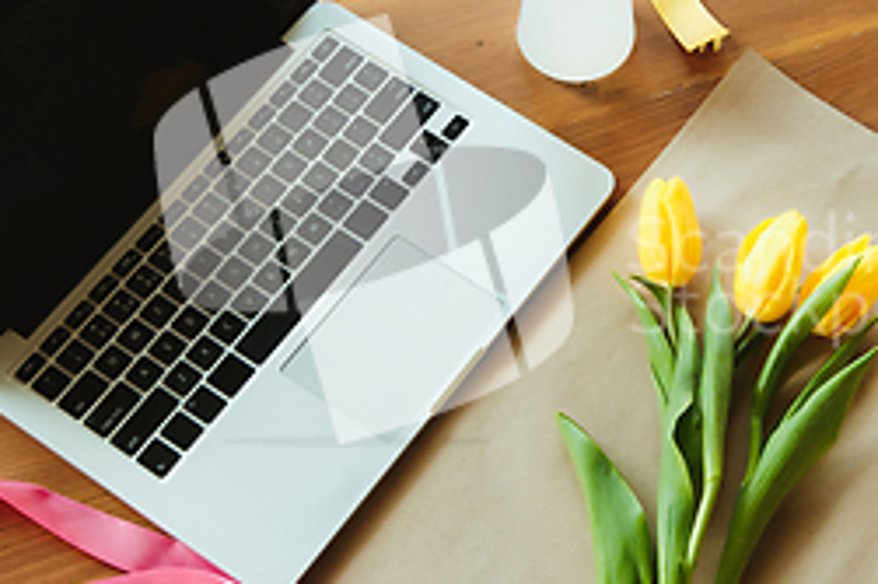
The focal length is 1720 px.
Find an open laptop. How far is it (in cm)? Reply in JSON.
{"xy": [155, 169], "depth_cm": 98.7}
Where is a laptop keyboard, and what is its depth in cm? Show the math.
Position in the image: (239, 257)
Opposite edges: (82, 421), (404, 82)
Apparent size = √((404 - 82)² + (421 - 82)²) = 468 px
Actual size ≈ 26.6 cm
Depth = focal length × actual size / apparent size = 1720 × 26.6 / 468 = 97.8 cm
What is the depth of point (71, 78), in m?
0.938
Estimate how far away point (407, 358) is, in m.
0.959
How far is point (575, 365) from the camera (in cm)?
96.4
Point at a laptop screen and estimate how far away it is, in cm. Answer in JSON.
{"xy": [19, 50], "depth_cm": 91.1}
